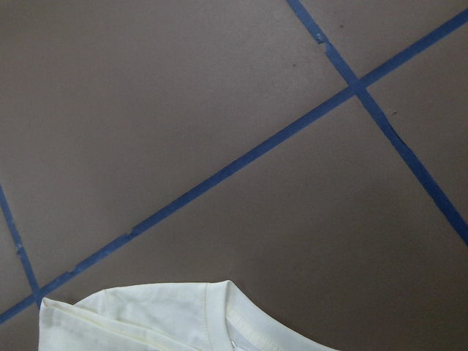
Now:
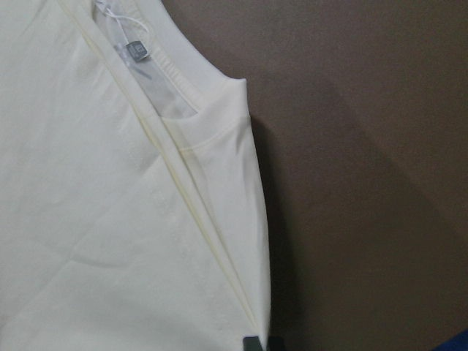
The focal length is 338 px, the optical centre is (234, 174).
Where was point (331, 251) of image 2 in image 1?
out of view
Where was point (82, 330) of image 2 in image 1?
out of view
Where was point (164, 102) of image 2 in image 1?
out of view
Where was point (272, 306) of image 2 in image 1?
out of view
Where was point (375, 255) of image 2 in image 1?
out of view
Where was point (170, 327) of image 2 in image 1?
out of view
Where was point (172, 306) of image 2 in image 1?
out of view
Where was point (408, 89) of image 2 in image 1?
out of view
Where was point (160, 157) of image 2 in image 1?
out of view
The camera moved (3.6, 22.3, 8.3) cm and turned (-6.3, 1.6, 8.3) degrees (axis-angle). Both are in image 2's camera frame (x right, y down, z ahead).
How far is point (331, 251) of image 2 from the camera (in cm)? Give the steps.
Same point in image 1: out of view, so can't triangulate
Depth by eye ≈ 20.9 cm
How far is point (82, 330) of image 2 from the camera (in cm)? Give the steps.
Same point in image 1: out of view, so can't triangulate
Depth by eye ≈ 24.5 cm
